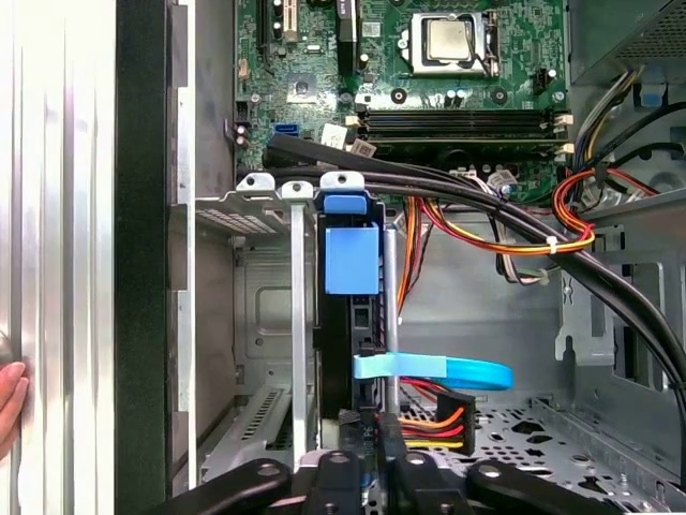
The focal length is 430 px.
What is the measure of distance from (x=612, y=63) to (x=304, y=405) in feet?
1.00

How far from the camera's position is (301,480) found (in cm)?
10.3

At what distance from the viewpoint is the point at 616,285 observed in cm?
21.1

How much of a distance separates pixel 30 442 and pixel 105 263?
0.485 feet

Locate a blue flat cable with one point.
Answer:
[441, 372]

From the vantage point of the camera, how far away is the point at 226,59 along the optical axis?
0.29 m

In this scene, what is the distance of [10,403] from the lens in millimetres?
304

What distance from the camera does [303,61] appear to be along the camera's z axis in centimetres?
31.0

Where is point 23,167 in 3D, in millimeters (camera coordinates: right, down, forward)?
(-249, -74, 326)

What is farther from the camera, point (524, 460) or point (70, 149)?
point (70, 149)

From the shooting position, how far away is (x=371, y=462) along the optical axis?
0.17 metres

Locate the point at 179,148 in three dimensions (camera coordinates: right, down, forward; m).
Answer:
(-0.061, -0.042, 0.157)

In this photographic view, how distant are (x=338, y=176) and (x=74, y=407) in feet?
0.96

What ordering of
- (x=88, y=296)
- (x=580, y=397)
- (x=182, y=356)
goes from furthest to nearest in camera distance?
1. (x=88, y=296)
2. (x=580, y=397)
3. (x=182, y=356)

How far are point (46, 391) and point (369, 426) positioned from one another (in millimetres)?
286

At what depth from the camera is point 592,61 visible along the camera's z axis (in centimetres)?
29.4

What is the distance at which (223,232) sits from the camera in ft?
0.93

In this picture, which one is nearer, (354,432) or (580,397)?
(354,432)
